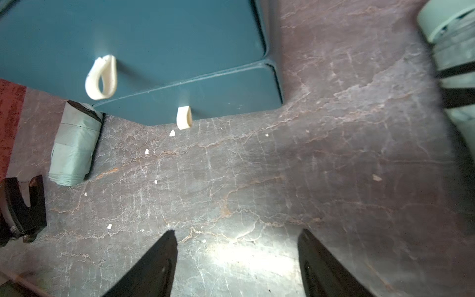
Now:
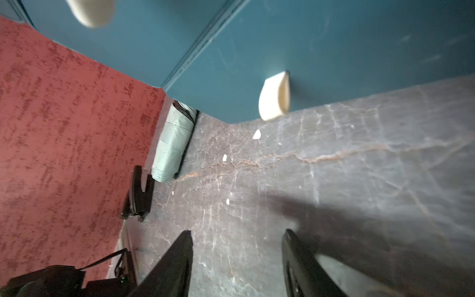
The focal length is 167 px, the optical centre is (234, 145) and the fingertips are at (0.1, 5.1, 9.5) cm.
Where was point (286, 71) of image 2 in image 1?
[189, 106]
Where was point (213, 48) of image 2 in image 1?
[149, 94]
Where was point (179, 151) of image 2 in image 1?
[88, 152]
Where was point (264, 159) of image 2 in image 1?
[179, 149]
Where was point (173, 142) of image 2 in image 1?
[80, 144]
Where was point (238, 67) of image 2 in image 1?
[164, 102]
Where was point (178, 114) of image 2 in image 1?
[81, 116]
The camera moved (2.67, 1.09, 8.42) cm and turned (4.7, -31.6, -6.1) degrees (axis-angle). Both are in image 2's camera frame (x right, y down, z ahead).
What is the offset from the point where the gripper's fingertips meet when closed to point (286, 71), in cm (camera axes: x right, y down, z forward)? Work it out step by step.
Match in image 1: (189, 106)
Lens distortion: small
Corrected for the turn = (189, 106) rotated by (-4.7, 31.6, 6.1) degrees = (287, 121)
Parallax in y = 121 − 71 = 50 px
Pixels from centre = 121 − 145 = -24 px
Depth = (focal length × move down − pixels from centre × move ahead) ÷ parallax = (167 × 1.09 − (-24) × 8.42) ÷ 50 = (182.03 − (-202.08)) ÷ 50 = 384.11 ÷ 50 = 7.7 cm
Right of the camera ≈ 2.4 cm
Down from the camera ≈ -3.2 cm
Offset = (right, down, depth) − fingertips = (2.4, -3.2, 7.7) − (0.1, 5.1, 9.5) = (2.3, -8.3, -1.8) cm
Between the fingers? no
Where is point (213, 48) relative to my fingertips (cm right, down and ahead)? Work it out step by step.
Match in image 1: (149, 94)
Lens distortion: small
Corrected for the turn = (149, 94) rotated by (-4.7, 31.6, 6.1) degrees = (252, 110)
Parallax in y = 110 − 48 = 62 px
Pixels from centre = 110 − 145 = -35 px
Depth = (focal length × move down − pixels from centre × move ahead) ÷ parallax = (167 × 1.09 − (-35) × 8.42) ÷ 62 = (182.03 − (-294.7)) ÷ 62 = 476.73 ÷ 62 = 7.7 cm
Right of the camera ≈ -1.0 cm
Down from the camera ≈ -4.2 cm
Offset = (right, down, depth) − fingertips = (-1.0, -4.2, 7.7) − (0.1, 5.1, 9.5) = (-1.1, -9.3, -1.8) cm
Between the fingers? no
